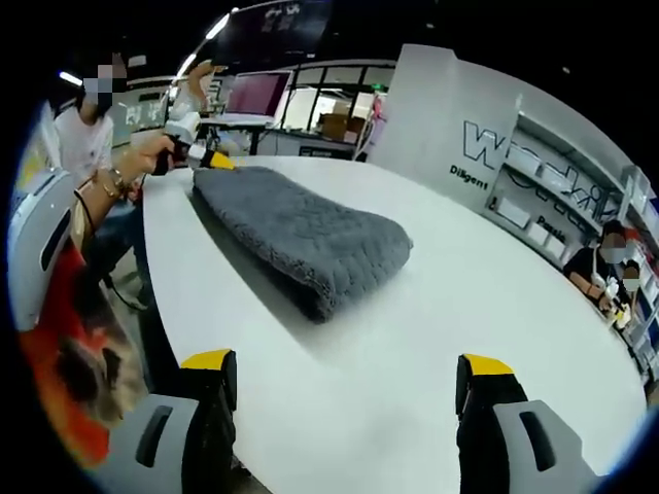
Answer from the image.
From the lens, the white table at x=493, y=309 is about 10 inches away.
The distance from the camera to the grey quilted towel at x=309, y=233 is 9 inches.
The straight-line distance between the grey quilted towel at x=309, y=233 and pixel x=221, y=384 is 7 inches.
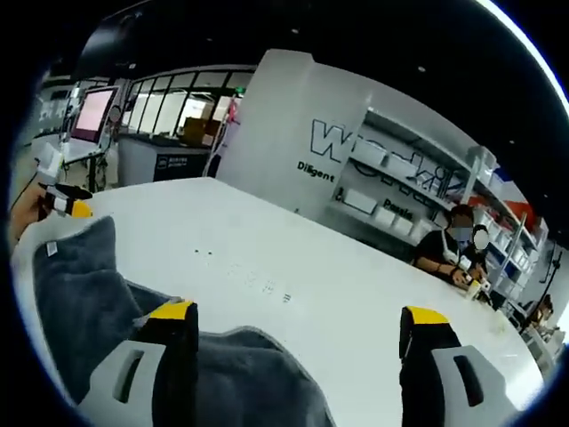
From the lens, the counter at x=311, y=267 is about 20 inches away.
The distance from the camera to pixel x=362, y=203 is 83 inches.
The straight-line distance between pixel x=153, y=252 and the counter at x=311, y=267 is 16 inches.
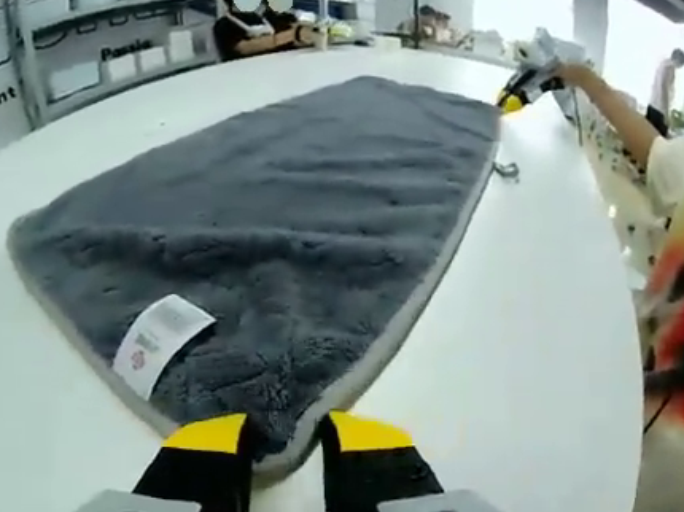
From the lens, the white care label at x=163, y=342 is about 5 inches away.
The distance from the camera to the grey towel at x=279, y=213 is 9 inches.
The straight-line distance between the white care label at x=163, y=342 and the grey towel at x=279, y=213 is 5 inches.
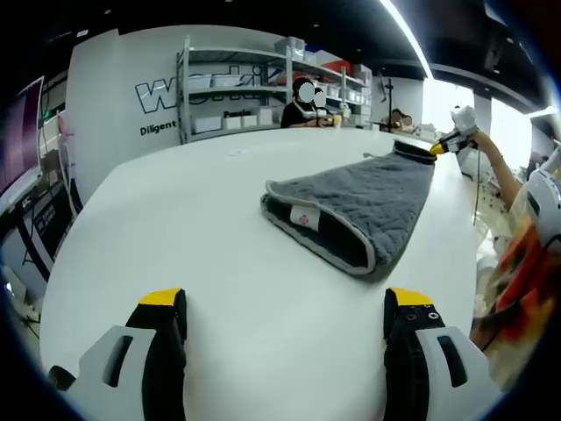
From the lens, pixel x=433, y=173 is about 15 inches away.
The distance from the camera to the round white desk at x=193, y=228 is 8 inches.
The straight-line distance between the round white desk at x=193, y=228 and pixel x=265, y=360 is 6 inches.
